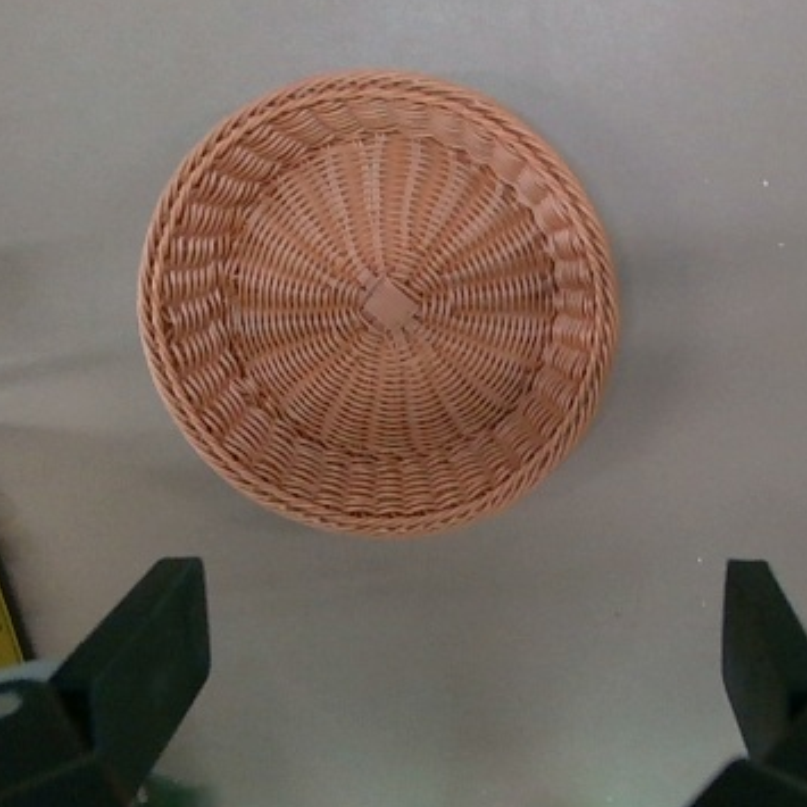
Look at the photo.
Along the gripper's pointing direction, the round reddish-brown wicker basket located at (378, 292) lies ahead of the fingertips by 41.8 centimeters.
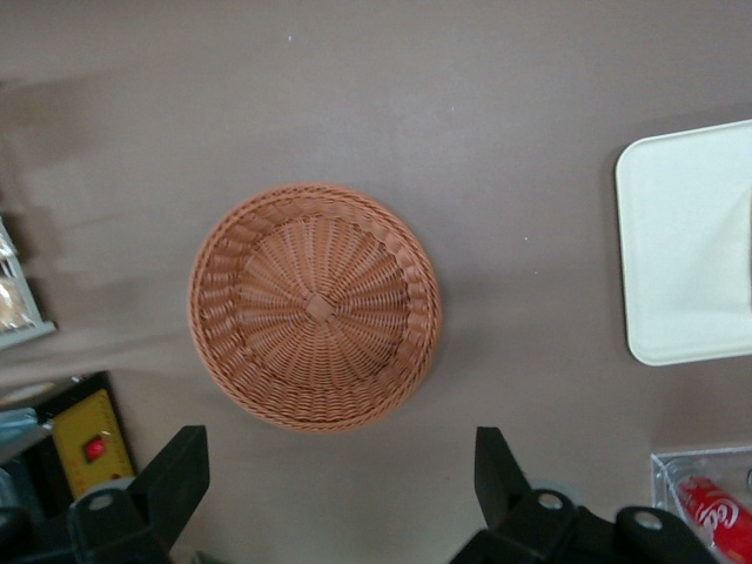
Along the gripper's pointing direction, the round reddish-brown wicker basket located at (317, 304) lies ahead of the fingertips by 39.5 centimeters.
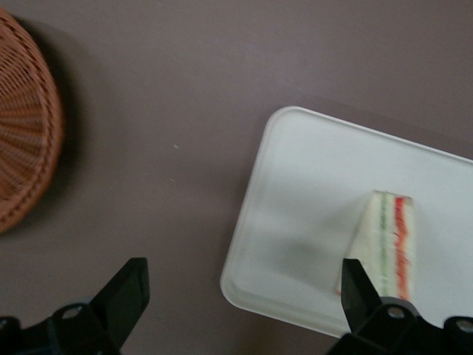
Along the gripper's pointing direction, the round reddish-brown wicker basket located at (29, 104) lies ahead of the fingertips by 25.2 centimeters.
